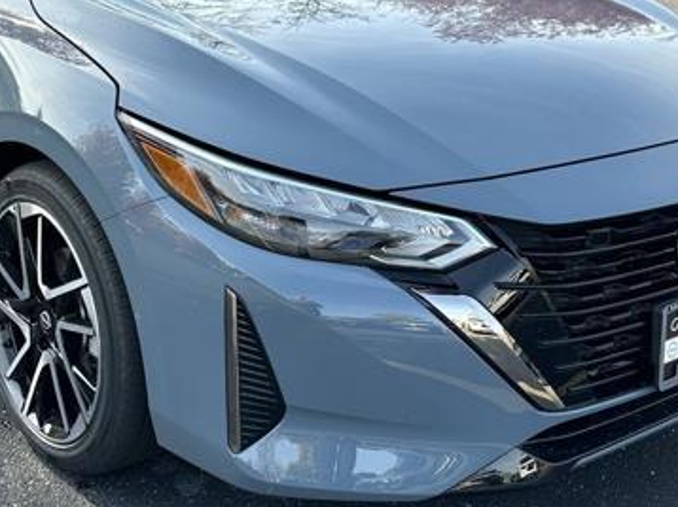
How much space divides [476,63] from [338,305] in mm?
766

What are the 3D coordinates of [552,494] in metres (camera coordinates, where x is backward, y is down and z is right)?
(-2.78, 0.58, 0.51)

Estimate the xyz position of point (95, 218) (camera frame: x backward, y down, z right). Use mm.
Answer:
(-2358, -74, -523)

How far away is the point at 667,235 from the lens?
2.30 meters

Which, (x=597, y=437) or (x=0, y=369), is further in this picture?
(x=0, y=369)

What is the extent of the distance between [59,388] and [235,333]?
28.7 inches

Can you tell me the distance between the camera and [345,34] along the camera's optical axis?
257cm

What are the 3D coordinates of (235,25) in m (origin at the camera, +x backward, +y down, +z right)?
(-2.51, -0.52, -0.23)

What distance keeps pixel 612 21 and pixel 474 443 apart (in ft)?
4.50

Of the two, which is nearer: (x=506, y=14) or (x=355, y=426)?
(x=355, y=426)

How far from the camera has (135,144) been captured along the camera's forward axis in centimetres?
224

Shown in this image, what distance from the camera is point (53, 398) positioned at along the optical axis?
2703mm

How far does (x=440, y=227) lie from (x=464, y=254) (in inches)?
2.6

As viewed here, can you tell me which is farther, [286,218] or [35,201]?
[35,201]

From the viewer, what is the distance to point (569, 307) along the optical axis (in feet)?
7.17

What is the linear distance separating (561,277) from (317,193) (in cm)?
49

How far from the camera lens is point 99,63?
237cm

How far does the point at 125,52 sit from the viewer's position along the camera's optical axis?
2.37m

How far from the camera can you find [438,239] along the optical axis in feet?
6.90

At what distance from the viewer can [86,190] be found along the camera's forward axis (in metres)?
2.33

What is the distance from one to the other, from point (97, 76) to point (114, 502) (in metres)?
1.01
